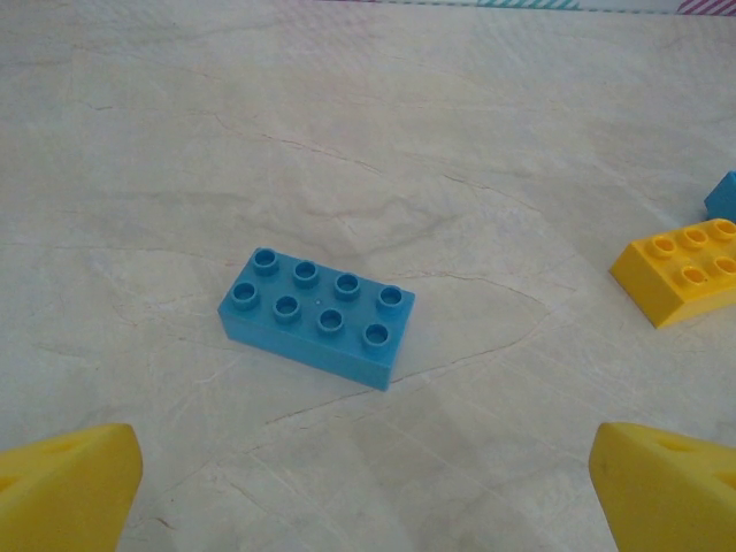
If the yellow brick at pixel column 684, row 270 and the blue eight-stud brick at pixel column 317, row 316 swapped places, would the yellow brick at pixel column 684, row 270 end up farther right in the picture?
no
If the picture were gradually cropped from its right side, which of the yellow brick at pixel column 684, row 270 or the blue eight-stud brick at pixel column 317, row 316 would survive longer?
the blue eight-stud brick
